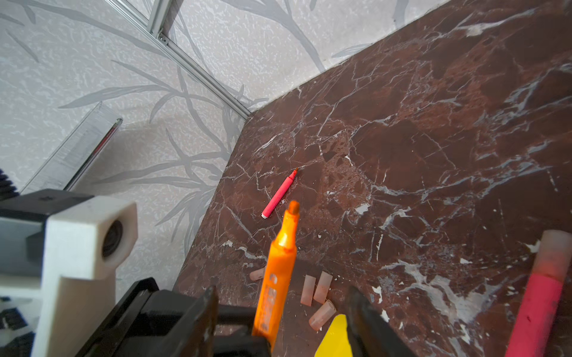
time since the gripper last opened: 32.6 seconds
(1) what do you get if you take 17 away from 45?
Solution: 28
(2) Measure the straight-line distance from the pen at (277,271) to pixel (380,219).
Solution: Roughly 208 mm
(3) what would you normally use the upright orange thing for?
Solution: writing or drawing
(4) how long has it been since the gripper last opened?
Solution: 32.6 seconds
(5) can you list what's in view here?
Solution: an orange marker, a couple of pinkish-red pens, some small tan blocks, something yellow, a brown tabletop, patterned walls and parts of a black and white device.
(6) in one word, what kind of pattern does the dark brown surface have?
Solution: marbled
(7) Okay, the pen at (277,271) versus pixel (313,24): which one's closer to the camera?
Solution: The pen at (277,271)
(8) is pixel (136,300) more distant from the lens than pixel (156,187)
True or false?
Solution: False
(9) I'm checking: pixel (474,225) further than 300 mm from the camera? True or false?
Solution: False
